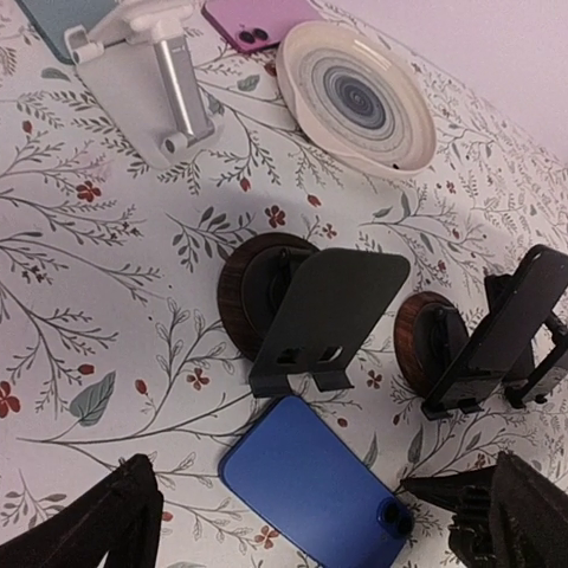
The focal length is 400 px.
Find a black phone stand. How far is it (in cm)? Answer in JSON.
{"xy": [299, 307], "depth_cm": 19.8}
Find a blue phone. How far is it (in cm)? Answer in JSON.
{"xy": [292, 470], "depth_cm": 22.1}
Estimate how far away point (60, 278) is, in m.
0.18
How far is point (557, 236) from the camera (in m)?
0.59
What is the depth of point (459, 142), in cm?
47.8
